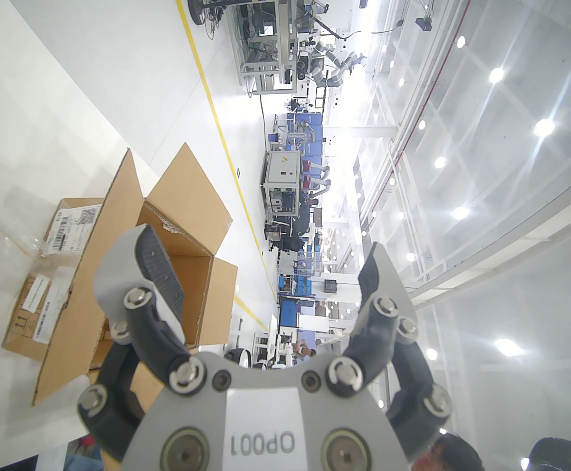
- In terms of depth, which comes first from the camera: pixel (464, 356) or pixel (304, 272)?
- pixel (464, 356)
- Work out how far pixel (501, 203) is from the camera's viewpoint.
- 2.90m
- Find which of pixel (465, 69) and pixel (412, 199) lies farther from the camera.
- pixel (412, 199)
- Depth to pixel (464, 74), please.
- 3.46m
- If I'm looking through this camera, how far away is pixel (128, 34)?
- 1.11m
